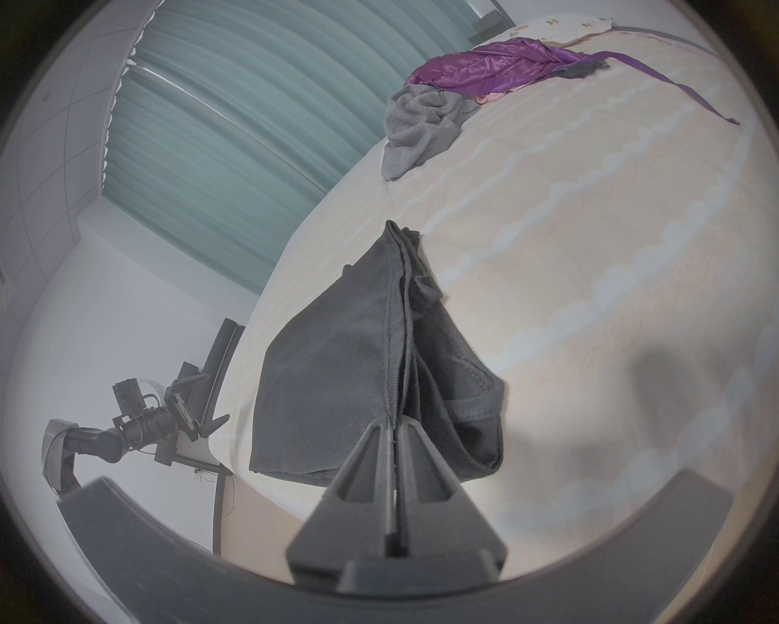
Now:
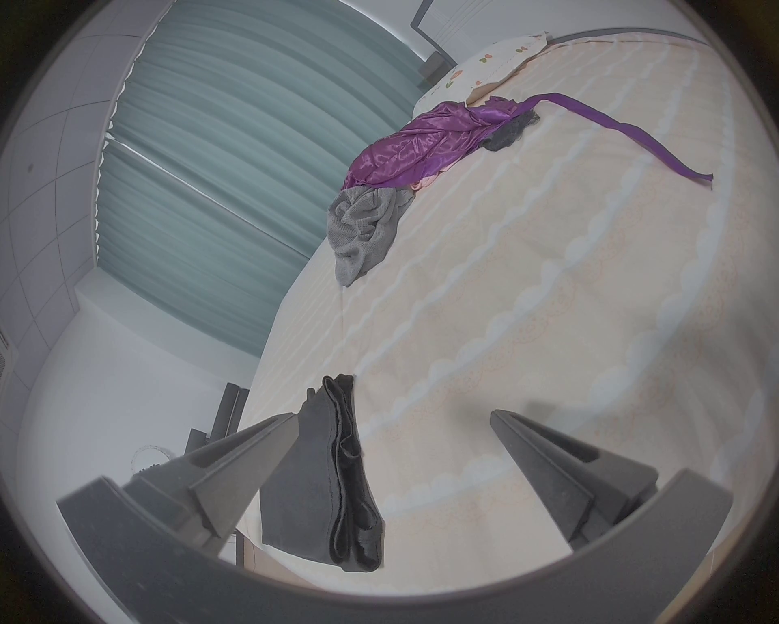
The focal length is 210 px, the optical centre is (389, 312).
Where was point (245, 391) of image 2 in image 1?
[241, 328]
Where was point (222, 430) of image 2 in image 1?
[215, 366]
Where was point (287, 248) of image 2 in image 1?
[305, 181]
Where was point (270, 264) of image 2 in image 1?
[285, 196]
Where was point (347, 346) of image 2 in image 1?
[405, 216]
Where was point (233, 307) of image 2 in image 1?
[240, 240]
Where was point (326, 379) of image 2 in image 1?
[390, 224]
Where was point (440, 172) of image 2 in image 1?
[508, 91]
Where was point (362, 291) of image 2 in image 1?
[421, 173]
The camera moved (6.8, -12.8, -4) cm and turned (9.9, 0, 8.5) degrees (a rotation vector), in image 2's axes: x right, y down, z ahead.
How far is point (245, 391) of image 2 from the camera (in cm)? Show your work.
In image 1: (241, 328)
Lens distortion: too large to triangulate
Depth ≈ 208.5 cm
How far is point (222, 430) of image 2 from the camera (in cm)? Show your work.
In image 1: (215, 366)
Lens distortion: too large to triangulate
Depth ≈ 166.7 cm
